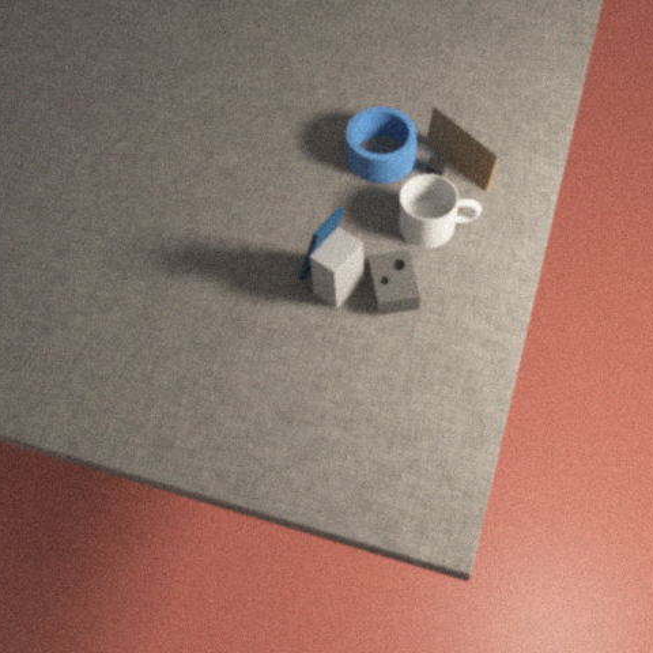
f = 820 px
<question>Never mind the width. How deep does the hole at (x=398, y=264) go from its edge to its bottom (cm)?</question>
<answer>1.1</answer>
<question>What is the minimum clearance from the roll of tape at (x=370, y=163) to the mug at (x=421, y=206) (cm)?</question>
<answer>4.9</answer>
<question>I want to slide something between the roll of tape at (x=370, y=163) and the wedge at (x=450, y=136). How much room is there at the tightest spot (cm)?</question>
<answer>2.0</answer>
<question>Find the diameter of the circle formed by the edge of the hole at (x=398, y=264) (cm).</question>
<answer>1.7</answer>
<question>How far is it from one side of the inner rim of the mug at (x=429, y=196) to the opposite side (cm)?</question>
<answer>7.1</answer>
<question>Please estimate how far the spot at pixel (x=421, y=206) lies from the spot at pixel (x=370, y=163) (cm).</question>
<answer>8.7</answer>
